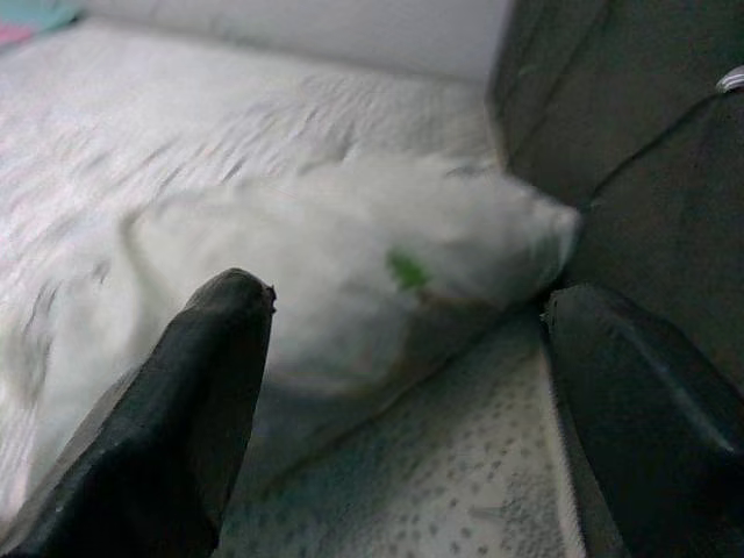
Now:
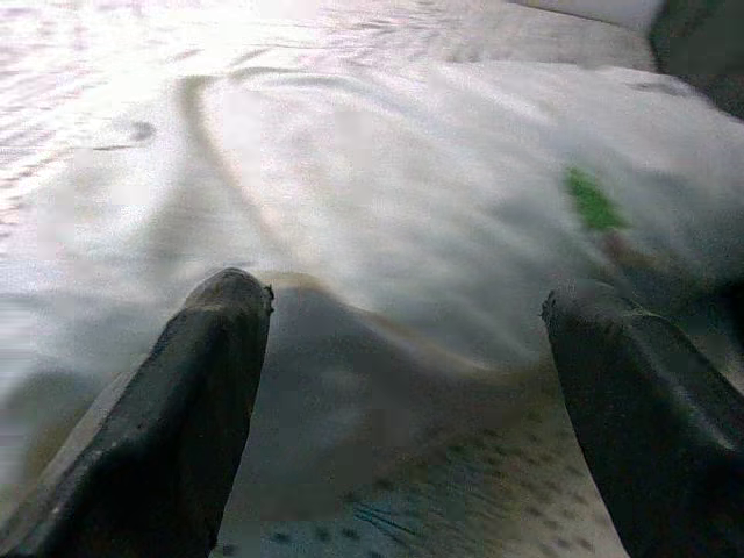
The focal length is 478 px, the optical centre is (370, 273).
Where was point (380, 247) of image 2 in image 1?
hidden
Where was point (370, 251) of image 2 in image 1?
hidden
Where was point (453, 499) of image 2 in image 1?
[349, 478]
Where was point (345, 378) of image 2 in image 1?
[255, 408]
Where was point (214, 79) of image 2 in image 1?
[140, 212]
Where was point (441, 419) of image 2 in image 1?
[321, 423]
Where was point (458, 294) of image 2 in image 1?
[320, 346]
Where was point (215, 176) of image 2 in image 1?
[158, 298]
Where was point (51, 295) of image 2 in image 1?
[82, 391]
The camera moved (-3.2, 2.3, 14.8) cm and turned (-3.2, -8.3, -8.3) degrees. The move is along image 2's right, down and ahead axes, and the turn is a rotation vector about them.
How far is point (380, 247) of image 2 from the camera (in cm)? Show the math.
Match in image 1: hidden, so can't triangulate
Depth by eye ≈ 21.5 cm
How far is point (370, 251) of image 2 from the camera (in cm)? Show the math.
Match in image 1: hidden, so can't triangulate
Depth by eye ≈ 21.2 cm
